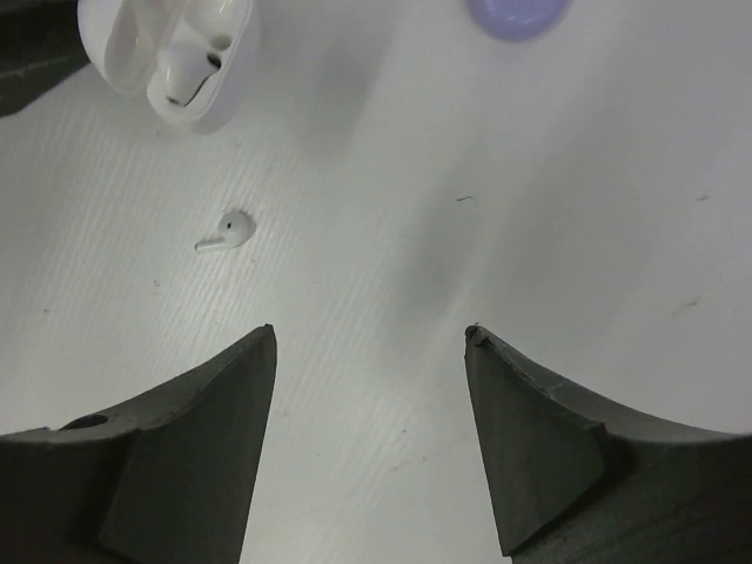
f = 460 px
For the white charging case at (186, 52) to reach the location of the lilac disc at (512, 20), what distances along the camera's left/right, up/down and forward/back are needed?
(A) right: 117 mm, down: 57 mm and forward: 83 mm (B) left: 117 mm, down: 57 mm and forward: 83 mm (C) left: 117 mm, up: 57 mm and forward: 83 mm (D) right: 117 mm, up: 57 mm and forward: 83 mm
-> (D)
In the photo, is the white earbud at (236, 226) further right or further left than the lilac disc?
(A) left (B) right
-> (A)
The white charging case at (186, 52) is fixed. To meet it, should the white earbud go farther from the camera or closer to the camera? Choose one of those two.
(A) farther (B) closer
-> (B)
